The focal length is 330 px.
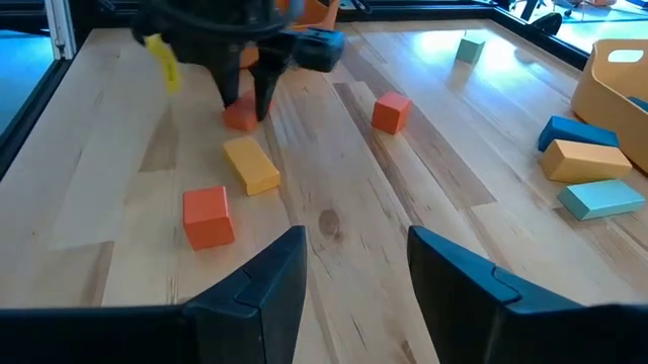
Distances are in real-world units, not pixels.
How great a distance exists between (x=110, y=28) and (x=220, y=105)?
29.3 cm

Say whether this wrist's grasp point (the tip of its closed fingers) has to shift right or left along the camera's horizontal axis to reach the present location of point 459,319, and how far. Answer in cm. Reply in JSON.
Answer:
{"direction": "right", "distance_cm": 1.8}

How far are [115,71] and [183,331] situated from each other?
1.561ft

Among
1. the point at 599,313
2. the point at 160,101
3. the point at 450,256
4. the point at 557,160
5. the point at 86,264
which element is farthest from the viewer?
the point at 160,101

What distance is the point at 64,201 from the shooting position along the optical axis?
25.4 centimetres

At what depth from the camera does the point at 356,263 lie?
0.771ft

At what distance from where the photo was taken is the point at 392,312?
21.0cm

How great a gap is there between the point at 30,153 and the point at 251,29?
0.233m

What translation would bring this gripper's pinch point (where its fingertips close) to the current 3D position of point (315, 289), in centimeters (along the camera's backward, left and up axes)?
(-10.9, 2.0, -5.2)

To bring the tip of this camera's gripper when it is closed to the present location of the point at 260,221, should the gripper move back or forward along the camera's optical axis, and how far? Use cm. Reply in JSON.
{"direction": "forward", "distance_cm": 14.6}

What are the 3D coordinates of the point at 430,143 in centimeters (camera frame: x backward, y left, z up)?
(-34.6, -10.6, 4.2)

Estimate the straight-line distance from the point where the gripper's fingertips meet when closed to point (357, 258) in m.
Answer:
0.134

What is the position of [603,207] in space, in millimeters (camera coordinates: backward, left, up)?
(-274, -229, -21)

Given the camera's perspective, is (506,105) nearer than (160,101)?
No

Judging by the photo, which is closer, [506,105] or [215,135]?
[215,135]

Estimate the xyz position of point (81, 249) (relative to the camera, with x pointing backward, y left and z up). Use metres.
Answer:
(-0.225, 0.172, -0.046)

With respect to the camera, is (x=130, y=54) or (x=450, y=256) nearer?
(x=450, y=256)

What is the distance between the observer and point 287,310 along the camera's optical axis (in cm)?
7.8

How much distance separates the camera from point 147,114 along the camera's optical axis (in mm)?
346

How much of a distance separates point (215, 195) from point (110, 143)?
15.6cm

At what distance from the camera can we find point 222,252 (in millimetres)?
233

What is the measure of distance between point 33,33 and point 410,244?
2.063 feet

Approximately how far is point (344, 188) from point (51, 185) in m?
0.241

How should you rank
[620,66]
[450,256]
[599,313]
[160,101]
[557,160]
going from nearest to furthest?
[599,313] < [450,256] < [557,160] < [160,101] < [620,66]

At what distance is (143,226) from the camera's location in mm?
243

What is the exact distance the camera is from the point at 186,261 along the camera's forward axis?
225mm

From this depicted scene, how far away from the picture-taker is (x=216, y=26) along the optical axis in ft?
0.739
